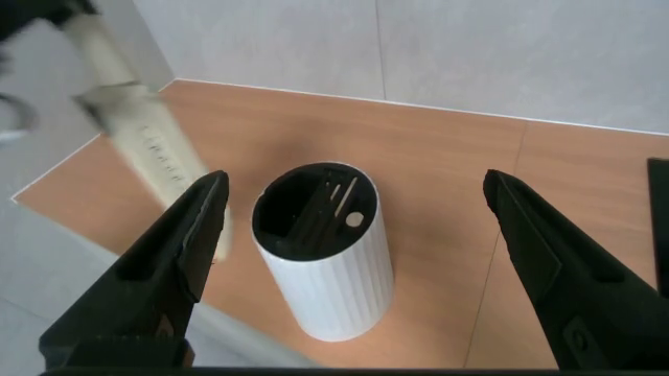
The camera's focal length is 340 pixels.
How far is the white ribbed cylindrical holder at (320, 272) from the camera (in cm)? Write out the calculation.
Physical span ≈ 13.4 cm
Edge pixels: (283, 292), (385, 238)
Span in the image = sqrt((385 - 283)^2 + (292 - 238)^2) = 115 px
Distance = focal length * physical span / span in the image = 340 * 13.4 / 115 = 39.6 cm
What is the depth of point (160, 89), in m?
1.149
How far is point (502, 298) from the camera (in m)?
0.470
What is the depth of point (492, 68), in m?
0.687
